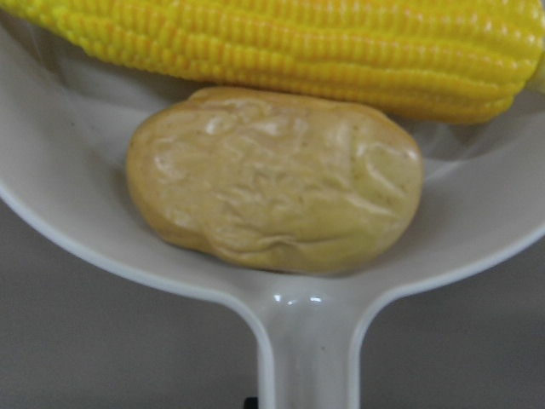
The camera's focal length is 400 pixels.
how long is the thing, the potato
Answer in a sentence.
I make the potato about 3.9in.
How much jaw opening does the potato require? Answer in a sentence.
That'd be about 2.3in.
